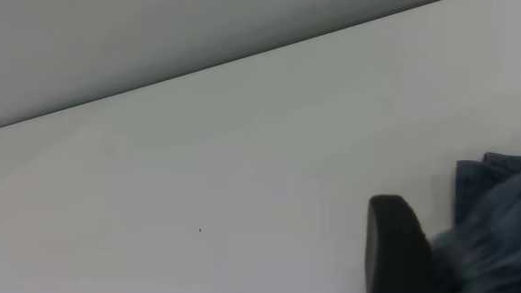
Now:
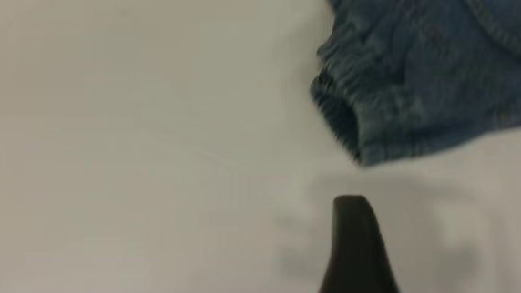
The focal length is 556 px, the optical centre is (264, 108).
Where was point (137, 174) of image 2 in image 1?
out of view
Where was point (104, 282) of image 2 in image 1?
out of view
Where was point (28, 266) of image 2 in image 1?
out of view
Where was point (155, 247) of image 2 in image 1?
out of view
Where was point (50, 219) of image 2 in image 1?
out of view
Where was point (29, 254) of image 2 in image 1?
out of view
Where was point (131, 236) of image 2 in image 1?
out of view
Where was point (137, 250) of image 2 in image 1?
out of view
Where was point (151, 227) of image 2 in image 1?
out of view
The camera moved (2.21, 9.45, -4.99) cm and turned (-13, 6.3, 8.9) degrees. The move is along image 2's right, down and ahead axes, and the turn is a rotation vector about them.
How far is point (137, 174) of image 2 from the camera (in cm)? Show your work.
Match in image 1: out of view, so can't triangulate
Depth ≈ 45.5 cm
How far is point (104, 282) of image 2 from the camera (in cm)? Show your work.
Match in image 1: out of view, so can't triangulate
Depth ≈ 45.4 cm
